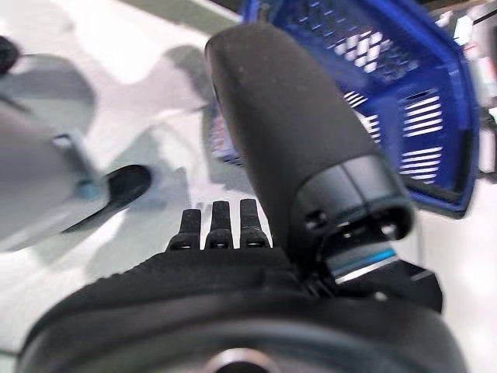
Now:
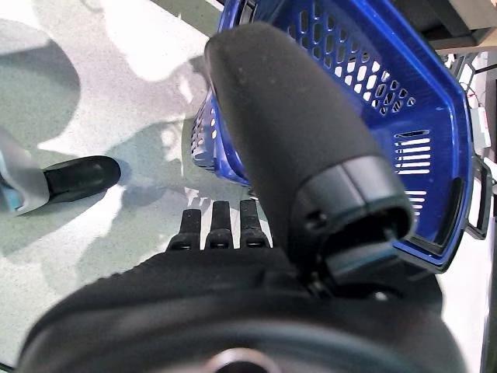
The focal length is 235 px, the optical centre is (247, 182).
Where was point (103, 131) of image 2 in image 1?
[131, 142]
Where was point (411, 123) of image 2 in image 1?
[416, 86]
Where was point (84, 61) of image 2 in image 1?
[103, 82]
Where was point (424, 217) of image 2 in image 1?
[441, 171]
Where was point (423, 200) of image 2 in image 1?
[439, 155]
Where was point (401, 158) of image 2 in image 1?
[410, 121]
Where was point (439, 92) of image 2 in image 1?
[436, 53]
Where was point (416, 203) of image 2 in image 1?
[432, 159]
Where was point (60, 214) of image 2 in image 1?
[109, 221]
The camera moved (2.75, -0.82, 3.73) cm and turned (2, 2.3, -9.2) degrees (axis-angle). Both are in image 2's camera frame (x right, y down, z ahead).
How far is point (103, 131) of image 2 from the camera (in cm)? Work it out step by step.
In image 1: (131, 142)
Lens distortion: small
Corrected for the turn = (131, 142) rotated by (-2, -2.3, 9.2) degrees = (127, 131)
Shift in x = 127 - 103 = 24 px
Pixels from centre = 127 - 247 = -120 px
Depth = (focal length · move right - pixels from centre · move ahead) / shift = (235 · 2.75 - (-120) · 3.73) / 24 = (646.25 - (-447.6)) / 24 = 1093.85 / 24 = 45.6 cm
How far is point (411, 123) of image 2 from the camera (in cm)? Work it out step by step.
In image 1: (416, 86)
Lens distortion: small
Corrected for the turn = (416, 86) rotated by (-2, -2.3, 9.2) degrees = (412, 124)
Shift in x = 412 - 411 = 1 px, too small to triangulate
Depth ≈ 46.2 cm
